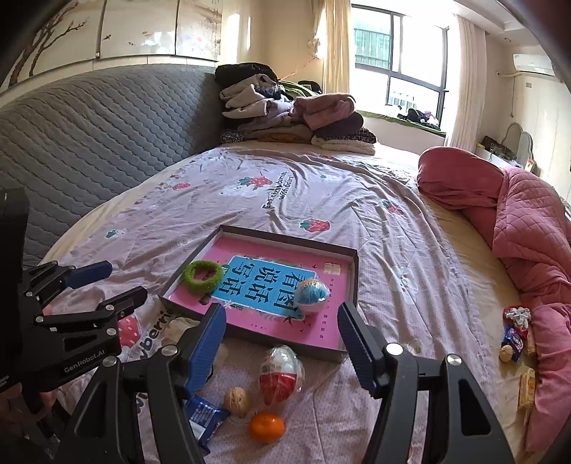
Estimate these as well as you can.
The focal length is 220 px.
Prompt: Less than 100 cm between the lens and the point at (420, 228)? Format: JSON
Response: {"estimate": true}

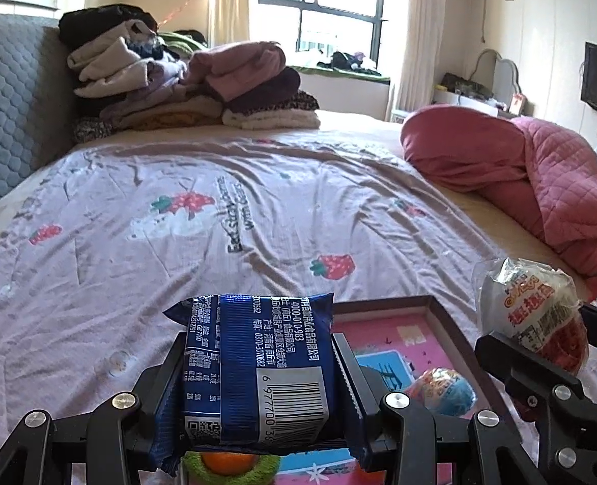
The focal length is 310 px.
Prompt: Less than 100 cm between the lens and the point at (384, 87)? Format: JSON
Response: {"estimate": false}

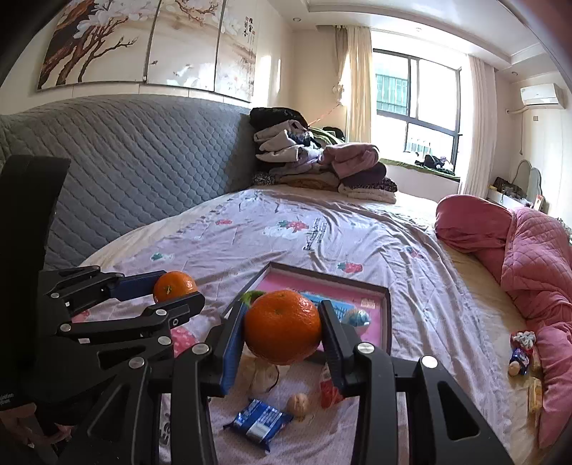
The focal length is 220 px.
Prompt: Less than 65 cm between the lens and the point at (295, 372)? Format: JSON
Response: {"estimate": true}

